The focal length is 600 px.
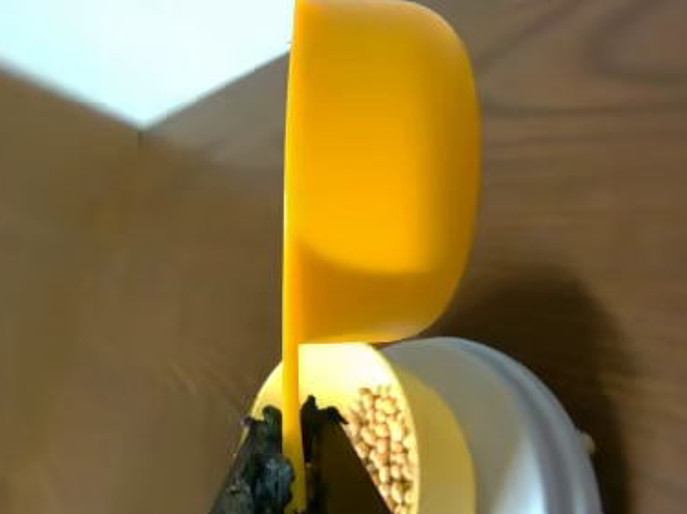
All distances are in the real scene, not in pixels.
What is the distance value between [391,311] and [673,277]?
0.19m

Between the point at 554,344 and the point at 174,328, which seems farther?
the point at 174,328

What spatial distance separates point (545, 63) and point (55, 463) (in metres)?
0.77

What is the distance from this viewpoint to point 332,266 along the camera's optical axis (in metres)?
0.09

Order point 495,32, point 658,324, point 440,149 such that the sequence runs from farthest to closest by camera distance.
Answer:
point 495,32 > point 658,324 > point 440,149

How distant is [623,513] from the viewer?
9.11 inches

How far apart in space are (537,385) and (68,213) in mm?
839

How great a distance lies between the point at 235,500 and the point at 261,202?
19.14 inches

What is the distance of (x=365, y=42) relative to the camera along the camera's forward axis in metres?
0.10

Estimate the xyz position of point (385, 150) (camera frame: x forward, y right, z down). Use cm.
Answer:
(9.5, 0.6, -1.7)

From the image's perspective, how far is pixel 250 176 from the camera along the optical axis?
1.900 feet

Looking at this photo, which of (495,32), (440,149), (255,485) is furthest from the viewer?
(495,32)

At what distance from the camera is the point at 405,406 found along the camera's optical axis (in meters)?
0.21

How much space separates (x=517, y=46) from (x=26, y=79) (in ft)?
2.58

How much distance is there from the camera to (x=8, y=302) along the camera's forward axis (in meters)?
0.85

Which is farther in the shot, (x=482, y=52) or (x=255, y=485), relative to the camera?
(x=482, y=52)

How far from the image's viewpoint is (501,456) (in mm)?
231

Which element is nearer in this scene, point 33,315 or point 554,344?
point 554,344

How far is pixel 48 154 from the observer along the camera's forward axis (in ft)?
2.89

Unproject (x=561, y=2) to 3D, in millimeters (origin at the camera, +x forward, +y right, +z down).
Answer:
(336, 118, -139)

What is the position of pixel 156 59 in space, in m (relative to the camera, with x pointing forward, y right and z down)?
(0.696, -0.226, -0.239)

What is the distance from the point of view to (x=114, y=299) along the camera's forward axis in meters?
0.80

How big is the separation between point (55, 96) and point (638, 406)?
908 mm
